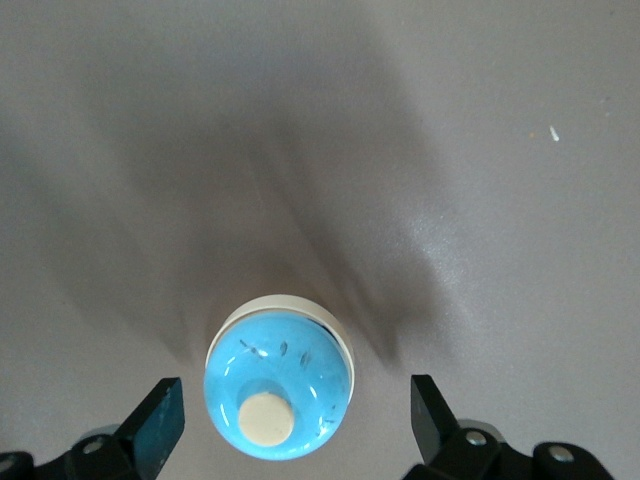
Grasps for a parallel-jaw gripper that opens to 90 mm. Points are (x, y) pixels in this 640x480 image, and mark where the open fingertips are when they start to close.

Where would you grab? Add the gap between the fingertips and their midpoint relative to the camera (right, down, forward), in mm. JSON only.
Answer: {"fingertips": [[184, 337], [376, 394]], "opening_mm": 83, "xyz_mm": [-17, 51, 160]}

